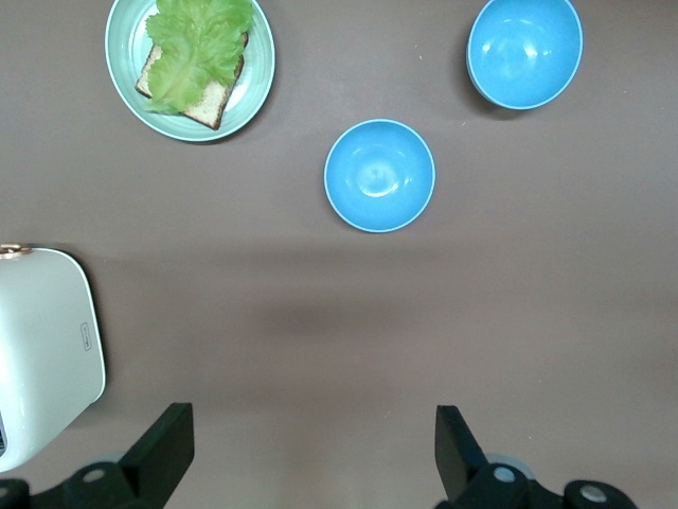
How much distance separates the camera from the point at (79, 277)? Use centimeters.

54.5 cm, roughly.

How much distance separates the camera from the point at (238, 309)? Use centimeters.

58.3 cm, roughly.

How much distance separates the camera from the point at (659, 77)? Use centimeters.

53.5 cm, roughly.

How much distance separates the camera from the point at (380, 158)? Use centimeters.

53.0 cm, roughly.

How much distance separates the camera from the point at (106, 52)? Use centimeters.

48.0 cm, roughly.

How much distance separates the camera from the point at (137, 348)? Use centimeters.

59.1 cm, roughly.

